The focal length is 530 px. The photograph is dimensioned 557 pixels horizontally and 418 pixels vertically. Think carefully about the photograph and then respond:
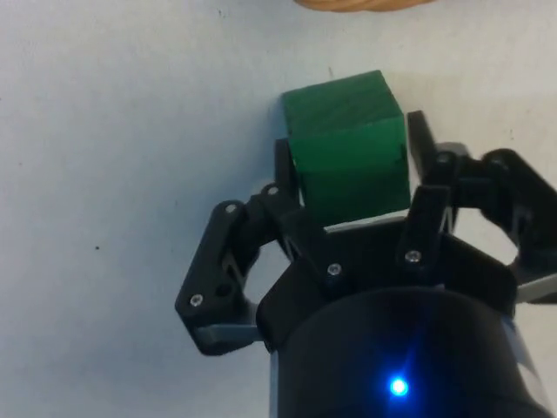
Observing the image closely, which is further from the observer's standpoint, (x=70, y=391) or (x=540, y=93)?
(x=70, y=391)

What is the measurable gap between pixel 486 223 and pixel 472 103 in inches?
3.20

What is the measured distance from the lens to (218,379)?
0.40 m

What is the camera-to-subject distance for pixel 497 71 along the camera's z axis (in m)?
0.26

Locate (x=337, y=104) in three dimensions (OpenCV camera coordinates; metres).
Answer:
(0.025, -0.051, 0.237)

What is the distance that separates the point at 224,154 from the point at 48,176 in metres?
0.10

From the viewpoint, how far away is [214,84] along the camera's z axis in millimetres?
258

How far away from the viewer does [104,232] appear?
309 mm

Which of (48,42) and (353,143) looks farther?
(48,42)

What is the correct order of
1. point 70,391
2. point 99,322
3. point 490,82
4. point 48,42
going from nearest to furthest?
1. point 48,42
2. point 490,82
3. point 99,322
4. point 70,391

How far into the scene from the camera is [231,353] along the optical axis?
0.38 m

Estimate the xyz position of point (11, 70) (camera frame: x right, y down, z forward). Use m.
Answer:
(-0.125, -0.069, 0.249)

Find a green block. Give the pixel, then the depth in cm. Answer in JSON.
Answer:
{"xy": [344, 108], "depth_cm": 23.4}

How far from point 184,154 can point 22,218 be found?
102 mm

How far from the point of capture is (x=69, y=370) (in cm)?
38.4

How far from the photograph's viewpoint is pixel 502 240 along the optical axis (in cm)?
32.6

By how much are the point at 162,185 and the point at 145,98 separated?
0.168 ft

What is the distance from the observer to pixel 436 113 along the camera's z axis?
27.2 centimetres
